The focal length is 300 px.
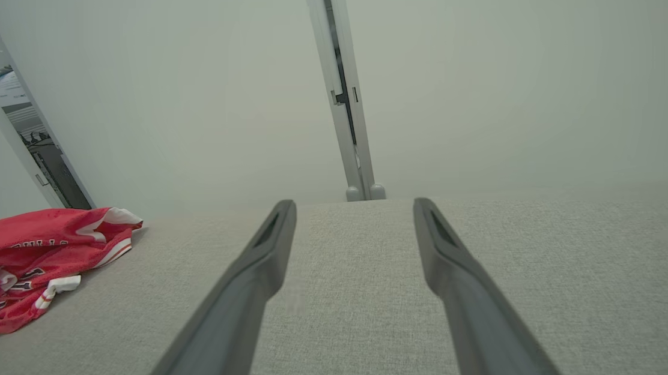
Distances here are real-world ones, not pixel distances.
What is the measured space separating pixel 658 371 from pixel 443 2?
2.069ft

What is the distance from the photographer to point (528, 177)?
2.221 ft

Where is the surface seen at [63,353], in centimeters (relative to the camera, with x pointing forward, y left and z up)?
(30.2, 27.6, -17.0)

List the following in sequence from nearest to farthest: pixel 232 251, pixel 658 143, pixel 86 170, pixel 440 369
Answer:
pixel 440 369
pixel 232 251
pixel 658 143
pixel 86 170

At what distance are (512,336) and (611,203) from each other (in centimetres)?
38.8

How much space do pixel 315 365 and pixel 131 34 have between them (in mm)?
915

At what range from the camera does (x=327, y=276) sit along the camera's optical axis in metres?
0.312

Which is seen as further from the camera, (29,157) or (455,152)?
(29,157)

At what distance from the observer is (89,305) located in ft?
1.197

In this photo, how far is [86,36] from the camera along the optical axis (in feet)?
2.636

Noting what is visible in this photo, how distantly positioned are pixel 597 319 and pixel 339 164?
629mm

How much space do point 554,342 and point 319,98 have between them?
644mm

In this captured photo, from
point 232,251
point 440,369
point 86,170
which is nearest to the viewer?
point 440,369

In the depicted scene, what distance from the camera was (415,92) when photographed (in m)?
0.661

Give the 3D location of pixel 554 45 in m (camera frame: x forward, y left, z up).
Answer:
(0.555, -0.431, 0.279)

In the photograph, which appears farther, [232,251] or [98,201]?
[98,201]

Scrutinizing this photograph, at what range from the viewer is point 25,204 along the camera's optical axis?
0.776 meters

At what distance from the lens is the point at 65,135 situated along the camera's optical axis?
0.983 m

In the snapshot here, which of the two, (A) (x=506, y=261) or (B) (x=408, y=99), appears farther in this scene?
(B) (x=408, y=99)

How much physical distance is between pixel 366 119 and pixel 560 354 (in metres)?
0.601

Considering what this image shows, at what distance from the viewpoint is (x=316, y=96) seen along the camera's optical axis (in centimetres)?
72.3

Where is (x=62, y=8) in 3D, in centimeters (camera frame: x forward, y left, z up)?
(78.3, 73.1, 48.3)

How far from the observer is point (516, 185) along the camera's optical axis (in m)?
0.692
